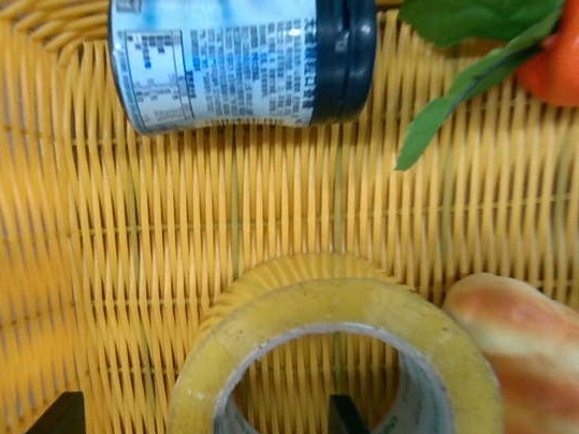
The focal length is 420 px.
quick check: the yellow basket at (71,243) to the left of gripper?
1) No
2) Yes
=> 2
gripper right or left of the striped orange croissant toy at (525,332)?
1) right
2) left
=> 2
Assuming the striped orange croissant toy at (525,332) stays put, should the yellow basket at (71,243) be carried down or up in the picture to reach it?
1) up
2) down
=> 2
